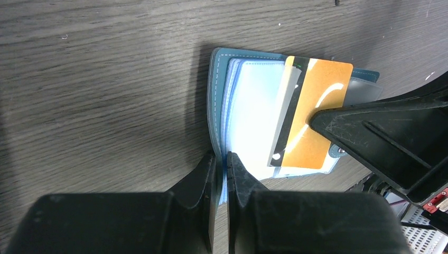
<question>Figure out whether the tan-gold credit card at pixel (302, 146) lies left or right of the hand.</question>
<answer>right</answer>
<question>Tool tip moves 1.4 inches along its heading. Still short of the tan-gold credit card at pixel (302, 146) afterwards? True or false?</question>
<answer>false</answer>
